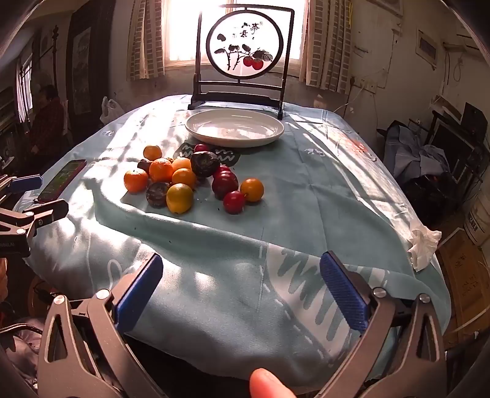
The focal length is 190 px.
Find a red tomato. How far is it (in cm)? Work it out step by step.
Pixel: (233, 202)
Edge pixels: (234, 191), (234, 214)
Span in pixels = 214 − 191 = 23 px
Actual span ≈ 3.2 cm
Depth = focal length × actual span / span in pixels = 190 × 3.2 / 23 = 26.4 cm
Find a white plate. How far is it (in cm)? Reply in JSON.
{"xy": [228, 127], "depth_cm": 49.8}
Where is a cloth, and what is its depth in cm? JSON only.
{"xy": [242, 299], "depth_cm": 15.7}
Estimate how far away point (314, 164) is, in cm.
37.5
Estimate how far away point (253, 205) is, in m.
0.28
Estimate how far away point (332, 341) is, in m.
0.12
